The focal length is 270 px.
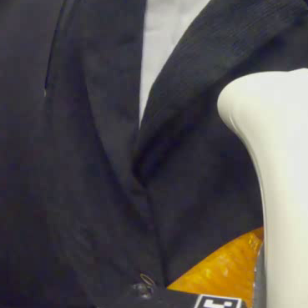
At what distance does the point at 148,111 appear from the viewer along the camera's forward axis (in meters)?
0.224

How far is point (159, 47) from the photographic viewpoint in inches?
9.69

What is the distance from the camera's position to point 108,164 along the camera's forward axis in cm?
28.1

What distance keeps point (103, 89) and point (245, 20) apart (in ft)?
0.502

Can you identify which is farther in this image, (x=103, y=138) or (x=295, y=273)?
(x=103, y=138)

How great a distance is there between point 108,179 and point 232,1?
0.226 m

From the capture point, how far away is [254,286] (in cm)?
8.7

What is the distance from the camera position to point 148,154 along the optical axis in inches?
9.66

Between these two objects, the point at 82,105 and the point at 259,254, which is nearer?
the point at 259,254

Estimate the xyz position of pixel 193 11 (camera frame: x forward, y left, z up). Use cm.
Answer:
(21.7, -2.2, 14.7)

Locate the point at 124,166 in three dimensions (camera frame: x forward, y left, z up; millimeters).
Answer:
(254, 30, -13)

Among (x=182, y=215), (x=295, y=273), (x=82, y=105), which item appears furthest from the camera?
(x=82, y=105)

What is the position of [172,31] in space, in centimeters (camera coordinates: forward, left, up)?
(23.5, -0.7, 12.9)

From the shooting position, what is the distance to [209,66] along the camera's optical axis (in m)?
0.190

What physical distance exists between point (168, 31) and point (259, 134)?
17.6cm

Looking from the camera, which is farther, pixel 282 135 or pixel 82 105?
pixel 82 105

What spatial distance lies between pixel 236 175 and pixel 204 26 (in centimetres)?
13.8

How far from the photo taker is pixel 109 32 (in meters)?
0.256

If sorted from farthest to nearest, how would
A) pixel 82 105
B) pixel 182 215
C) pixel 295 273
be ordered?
pixel 82 105 → pixel 182 215 → pixel 295 273

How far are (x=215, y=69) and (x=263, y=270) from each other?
15.8cm

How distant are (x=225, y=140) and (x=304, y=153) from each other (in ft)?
0.350

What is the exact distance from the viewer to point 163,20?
24.0 cm

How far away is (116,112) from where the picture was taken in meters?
0.259
